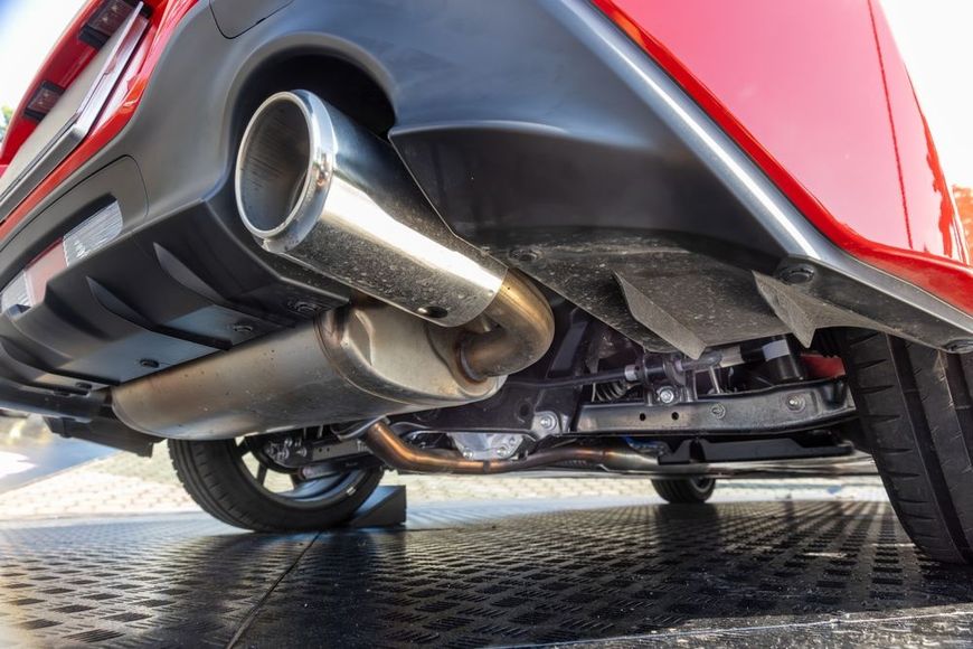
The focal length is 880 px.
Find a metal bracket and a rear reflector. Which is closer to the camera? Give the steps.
Metal bracket: pixel (728, 411), depth ≈ 127.9 cm
Rear reflector: pixel (93, 234), depth ≈ 95.4 cm
Depths: 95.4 < 127.9
Closer to the camera: rear reflector
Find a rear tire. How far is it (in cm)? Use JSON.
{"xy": [256, 500], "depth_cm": 178.1}
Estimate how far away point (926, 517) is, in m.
1.123
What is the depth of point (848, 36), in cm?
77.6
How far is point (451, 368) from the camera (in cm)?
105.7
